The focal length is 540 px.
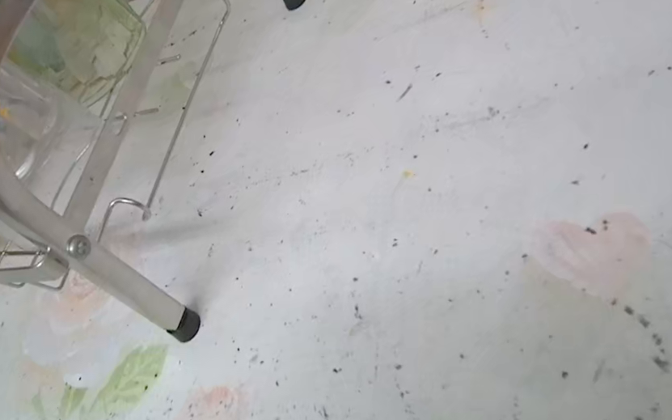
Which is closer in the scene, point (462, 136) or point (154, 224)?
point (462, 136)

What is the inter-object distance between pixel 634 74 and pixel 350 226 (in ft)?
0.438

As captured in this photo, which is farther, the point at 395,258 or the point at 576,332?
the point at 395,258

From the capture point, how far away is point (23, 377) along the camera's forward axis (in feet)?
1.029

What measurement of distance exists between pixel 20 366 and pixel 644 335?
0.329 metres

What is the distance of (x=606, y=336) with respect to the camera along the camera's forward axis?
197 mm

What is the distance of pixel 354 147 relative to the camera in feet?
0.952

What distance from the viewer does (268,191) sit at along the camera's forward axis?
303mm

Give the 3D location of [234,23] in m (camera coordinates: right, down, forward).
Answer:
(-0.081, -0.133, 0.411)

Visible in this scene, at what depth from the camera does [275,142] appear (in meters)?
0.320

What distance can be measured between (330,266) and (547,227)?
94 millimetres

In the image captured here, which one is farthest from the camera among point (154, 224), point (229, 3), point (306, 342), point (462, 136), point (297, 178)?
point (229, 3)

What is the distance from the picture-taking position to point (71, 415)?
0.924 ft

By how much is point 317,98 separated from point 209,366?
0.155 metres

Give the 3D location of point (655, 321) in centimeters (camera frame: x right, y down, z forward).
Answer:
(10.4, 3.5, 19.4)

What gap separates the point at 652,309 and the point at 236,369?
167 mm

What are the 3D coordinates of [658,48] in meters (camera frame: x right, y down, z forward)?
(0.132, -0.063, 0.246)

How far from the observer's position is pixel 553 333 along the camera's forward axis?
205mm

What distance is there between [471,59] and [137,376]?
231 millimetres

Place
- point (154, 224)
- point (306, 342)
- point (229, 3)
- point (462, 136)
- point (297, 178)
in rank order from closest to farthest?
point (306, 342), point (462, 136), point (297, 178), point (154, 224), point (229, 3)

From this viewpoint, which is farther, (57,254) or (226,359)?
(226,359)

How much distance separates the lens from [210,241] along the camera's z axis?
0.303m

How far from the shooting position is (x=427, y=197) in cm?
25.6
